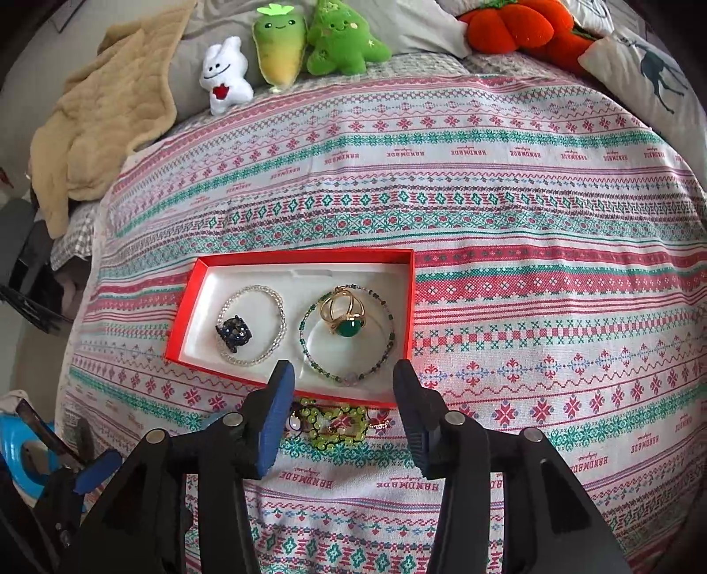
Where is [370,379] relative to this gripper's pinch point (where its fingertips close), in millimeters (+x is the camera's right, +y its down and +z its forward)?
(13, 12, 27)

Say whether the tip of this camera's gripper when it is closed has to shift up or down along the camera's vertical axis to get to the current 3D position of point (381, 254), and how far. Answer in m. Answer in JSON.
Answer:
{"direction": "up", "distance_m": 0.064}

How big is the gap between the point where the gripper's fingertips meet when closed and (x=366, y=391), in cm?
3.3

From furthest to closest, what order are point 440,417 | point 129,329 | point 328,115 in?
point 328,115
point 129,329
point 440,417

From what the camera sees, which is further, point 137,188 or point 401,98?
point 137,188

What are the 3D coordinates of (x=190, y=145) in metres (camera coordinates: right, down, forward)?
(-0.271, -0.266, 0.360)

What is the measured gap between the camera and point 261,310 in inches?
7.73

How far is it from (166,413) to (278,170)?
0.997 ft

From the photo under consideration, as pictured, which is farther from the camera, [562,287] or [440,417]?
[562,287]

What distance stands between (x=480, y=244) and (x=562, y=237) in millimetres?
86

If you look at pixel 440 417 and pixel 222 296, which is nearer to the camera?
pixel 440 417

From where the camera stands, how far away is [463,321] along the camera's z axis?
7.41 inches

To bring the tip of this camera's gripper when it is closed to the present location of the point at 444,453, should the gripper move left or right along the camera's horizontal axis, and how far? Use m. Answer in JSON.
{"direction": "right", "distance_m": 0.028}

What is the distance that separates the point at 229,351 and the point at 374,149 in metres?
0.253

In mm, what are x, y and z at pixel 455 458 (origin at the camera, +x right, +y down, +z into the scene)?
(30, 44, 60)

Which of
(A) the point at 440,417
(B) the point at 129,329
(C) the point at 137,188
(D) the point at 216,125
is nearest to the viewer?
(A) the point at 440,417

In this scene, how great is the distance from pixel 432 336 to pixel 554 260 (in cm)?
12.6

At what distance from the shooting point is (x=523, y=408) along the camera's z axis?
142 mm

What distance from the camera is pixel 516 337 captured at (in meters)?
0.166

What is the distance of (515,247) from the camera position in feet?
0.624

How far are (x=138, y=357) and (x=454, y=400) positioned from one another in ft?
1.020

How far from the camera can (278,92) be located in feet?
1.412

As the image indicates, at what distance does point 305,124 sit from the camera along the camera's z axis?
30.5 cm

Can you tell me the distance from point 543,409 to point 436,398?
121 millimetres

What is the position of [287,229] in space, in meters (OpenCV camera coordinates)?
(-0.057, -0.067, 0.255)

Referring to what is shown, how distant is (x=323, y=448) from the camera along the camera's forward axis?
17.1 centimetres

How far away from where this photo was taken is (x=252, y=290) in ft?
0.671
